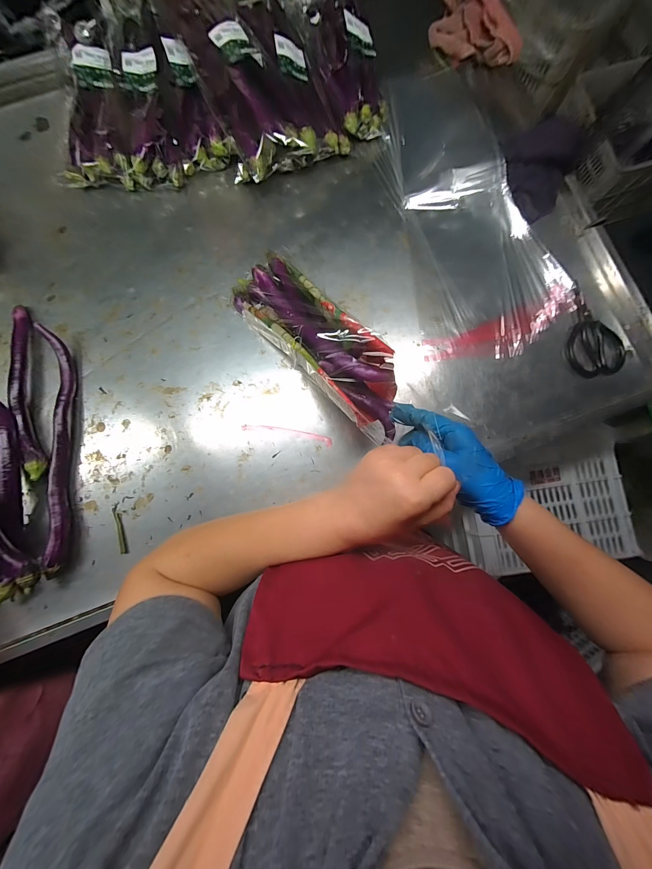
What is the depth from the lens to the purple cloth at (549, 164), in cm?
54.7
